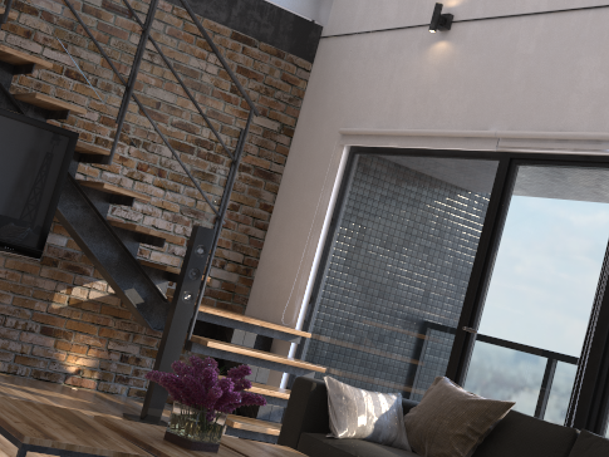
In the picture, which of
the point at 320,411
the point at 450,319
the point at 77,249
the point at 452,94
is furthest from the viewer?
the point at 77,249

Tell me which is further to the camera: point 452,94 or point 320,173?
point 320,173

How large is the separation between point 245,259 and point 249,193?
1.55ft

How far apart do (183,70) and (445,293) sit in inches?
80.1

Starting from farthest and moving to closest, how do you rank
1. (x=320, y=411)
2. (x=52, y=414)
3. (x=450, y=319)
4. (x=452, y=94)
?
(x=452, y=94)
(x=450, y=319)
(x=320, y=411)
(x=52, y=414)

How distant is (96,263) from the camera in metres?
7.02

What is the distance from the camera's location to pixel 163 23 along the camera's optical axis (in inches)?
259

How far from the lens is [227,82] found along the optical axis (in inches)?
311

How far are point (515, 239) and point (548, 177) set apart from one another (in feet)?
1.27

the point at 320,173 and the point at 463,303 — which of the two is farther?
the point at 320,173

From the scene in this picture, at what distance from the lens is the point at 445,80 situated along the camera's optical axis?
6.90 metres

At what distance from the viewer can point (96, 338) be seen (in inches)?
297

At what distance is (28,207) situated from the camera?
6.25 meters

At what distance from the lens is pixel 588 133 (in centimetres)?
571

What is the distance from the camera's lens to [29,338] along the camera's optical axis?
7.31 meters

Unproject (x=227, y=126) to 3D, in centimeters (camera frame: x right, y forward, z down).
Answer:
(-47, 685, -63)

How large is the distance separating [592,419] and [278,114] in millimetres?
3675

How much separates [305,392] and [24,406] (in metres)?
1.74

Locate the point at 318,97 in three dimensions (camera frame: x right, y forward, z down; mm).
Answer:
(102, 8091, -956)

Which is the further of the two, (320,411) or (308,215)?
(308,215)

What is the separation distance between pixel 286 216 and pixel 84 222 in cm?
163

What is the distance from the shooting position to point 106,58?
6.38m

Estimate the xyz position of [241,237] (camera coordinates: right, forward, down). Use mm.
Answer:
(-450, 8073, 67)
